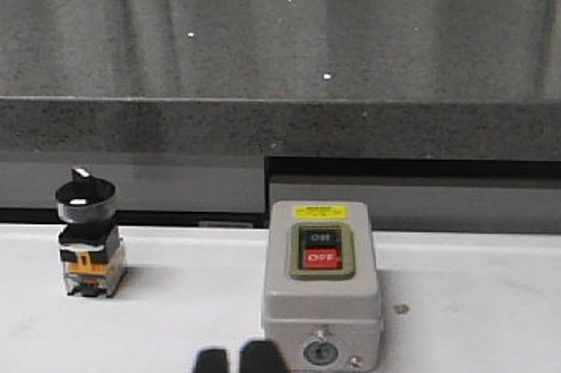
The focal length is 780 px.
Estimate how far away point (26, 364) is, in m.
0.413
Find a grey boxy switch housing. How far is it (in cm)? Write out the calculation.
Location: (321, 320)
Edges: (264, 286), (378, 286)
Apparent size = 378 - 264 = 114 px
Actual size ≈ 5.5 cm
Distance = focal length × actual size / apparent size = 780 × 5.5 / 114 = 37.6 cm
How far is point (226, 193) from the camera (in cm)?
53.8
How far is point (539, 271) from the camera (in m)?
0.476
